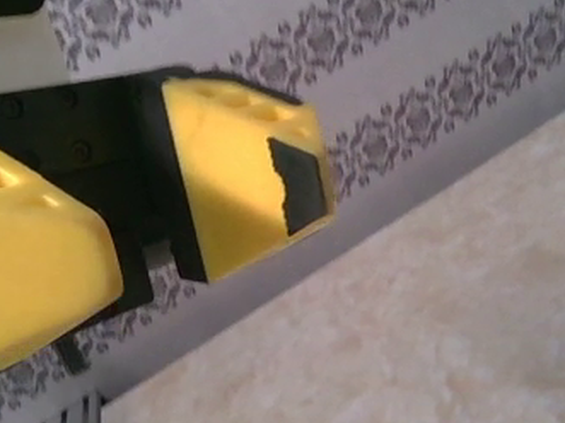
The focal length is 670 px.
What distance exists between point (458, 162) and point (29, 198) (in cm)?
74.1

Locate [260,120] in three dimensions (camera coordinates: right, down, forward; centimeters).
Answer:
(-0.5, -2.2, 17.1)

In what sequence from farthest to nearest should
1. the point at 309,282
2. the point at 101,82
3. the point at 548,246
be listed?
the point at 309,282, the point at 548,246, the point at 101,82

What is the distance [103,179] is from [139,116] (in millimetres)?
21

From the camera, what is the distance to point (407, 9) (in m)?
0.754

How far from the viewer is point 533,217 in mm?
615

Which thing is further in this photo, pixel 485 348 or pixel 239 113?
pixel 485 348

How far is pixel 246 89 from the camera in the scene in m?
0.188

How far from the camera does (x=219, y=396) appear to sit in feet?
2.055

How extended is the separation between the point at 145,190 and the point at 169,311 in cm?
58.0

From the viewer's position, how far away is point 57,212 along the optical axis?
0.117 metres

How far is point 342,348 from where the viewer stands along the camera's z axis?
59.0 centimetres

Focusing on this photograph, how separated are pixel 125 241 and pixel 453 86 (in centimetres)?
65.4

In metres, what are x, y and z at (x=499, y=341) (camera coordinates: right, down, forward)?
(0.162, 0.098, 0.490)

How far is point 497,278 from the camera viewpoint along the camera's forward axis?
559 mm

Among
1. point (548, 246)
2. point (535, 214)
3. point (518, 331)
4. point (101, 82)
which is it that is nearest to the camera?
point (101, 82)

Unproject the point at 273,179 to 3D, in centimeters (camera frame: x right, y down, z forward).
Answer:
(-0.2, -0.7, 16.6)

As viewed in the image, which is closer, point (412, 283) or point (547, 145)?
point (412, 283)

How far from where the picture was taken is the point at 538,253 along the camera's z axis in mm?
561

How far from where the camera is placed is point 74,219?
0.382 feet

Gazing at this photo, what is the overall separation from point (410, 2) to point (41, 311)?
2.310ft

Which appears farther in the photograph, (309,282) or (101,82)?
(309,282)

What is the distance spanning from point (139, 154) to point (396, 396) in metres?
0.356
